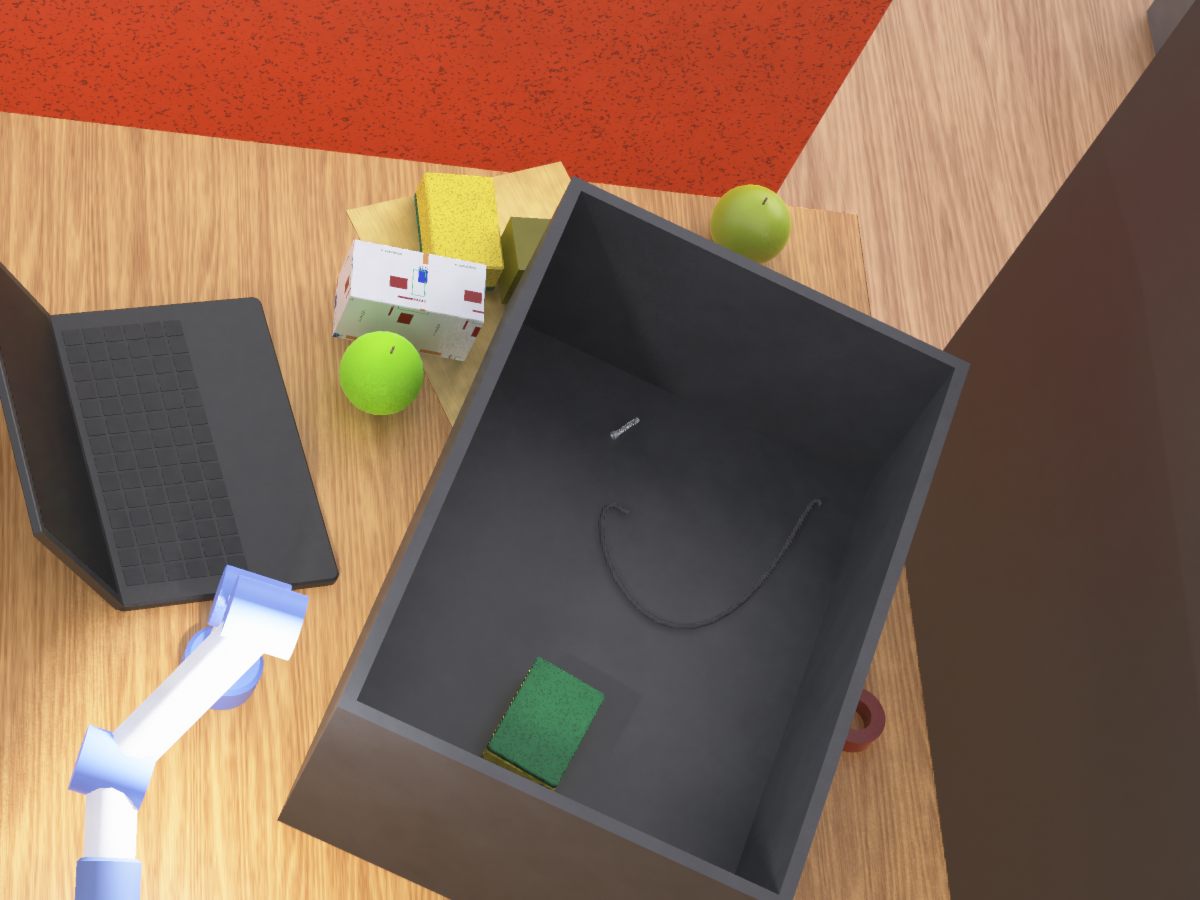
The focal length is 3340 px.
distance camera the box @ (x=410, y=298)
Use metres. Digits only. 3.07
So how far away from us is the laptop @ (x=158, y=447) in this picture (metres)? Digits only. 2.98
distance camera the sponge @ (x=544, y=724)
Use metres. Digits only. 2.92
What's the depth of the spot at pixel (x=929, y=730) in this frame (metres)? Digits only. 3.58
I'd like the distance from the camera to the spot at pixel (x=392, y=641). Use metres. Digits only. 2.96
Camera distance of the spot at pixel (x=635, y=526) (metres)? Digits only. 3.10
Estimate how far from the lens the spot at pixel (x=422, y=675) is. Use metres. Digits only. 2.95
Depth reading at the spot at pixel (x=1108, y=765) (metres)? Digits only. 3.16
